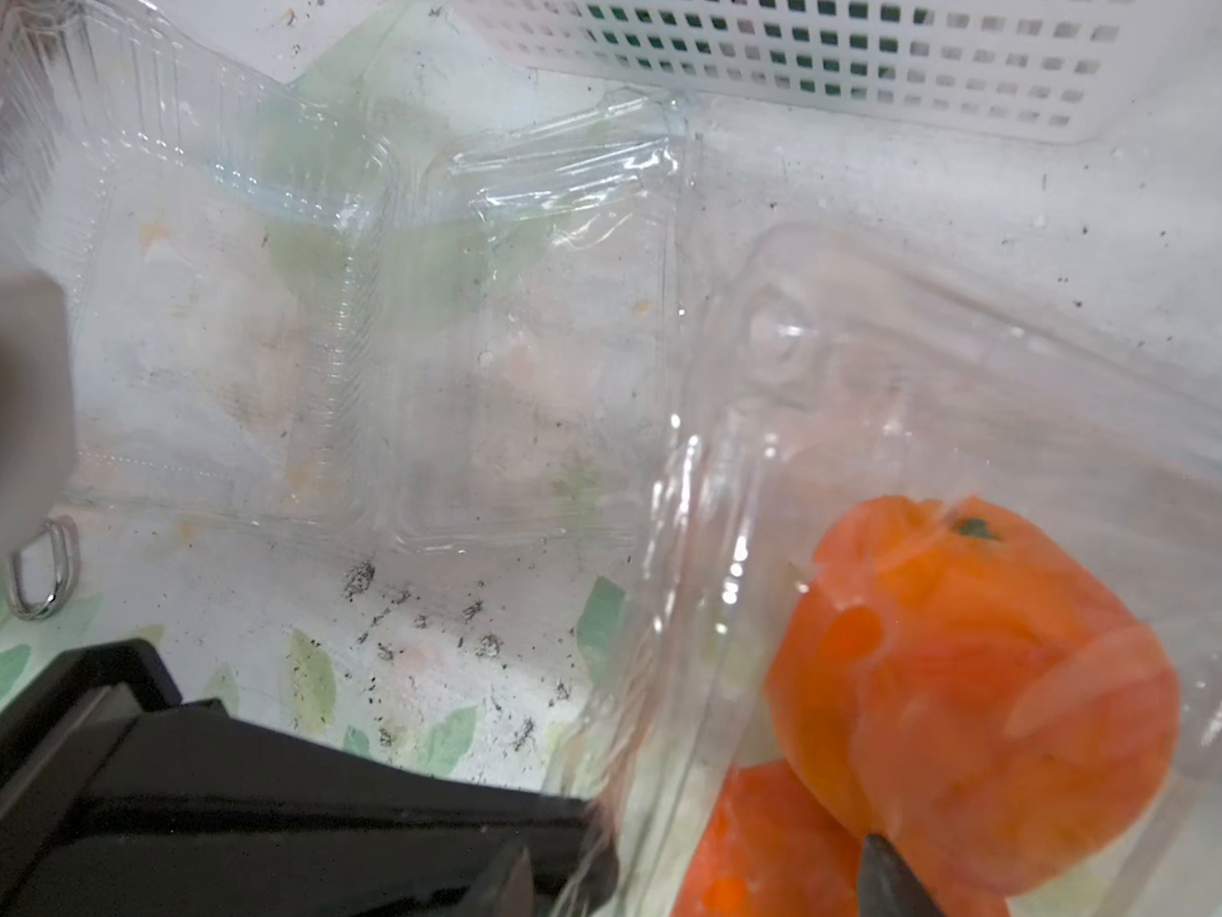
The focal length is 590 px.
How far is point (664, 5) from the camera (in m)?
0.231
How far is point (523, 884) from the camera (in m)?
0.089
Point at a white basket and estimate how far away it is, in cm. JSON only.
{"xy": [1030, 56], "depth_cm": 19.9}
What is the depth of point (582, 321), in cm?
26.4
